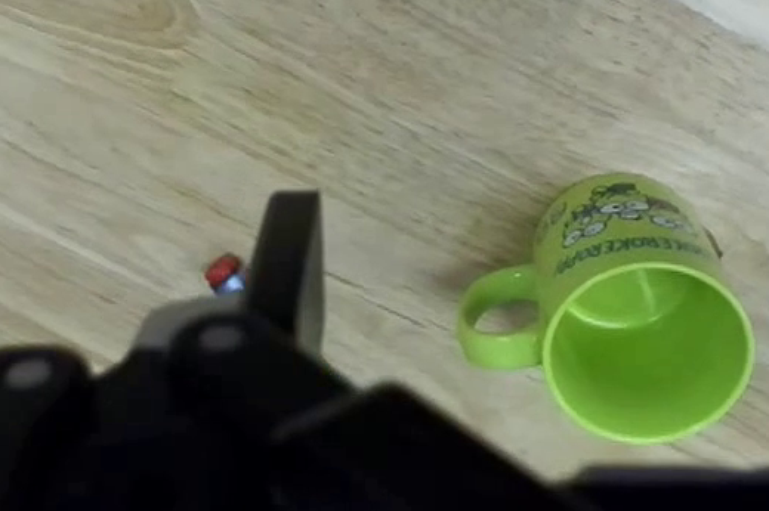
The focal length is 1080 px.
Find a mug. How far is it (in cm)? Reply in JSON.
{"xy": [649, 347], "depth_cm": 51.0}
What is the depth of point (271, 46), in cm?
50.6
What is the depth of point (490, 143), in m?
0.518
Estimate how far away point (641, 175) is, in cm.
52.1
